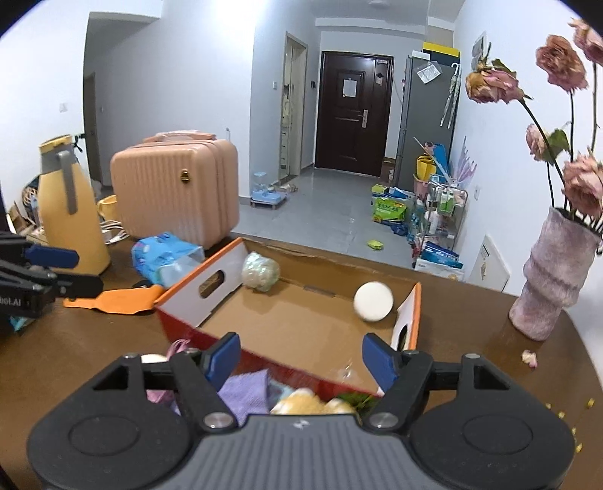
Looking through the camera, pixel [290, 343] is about 0.4 meters away.
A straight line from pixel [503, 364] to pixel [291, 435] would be 0.5 meters long.
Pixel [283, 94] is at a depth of 3.0 meters.
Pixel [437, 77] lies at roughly 2.0 meters from the camera.
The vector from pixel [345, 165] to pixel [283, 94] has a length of 1.8 meters.
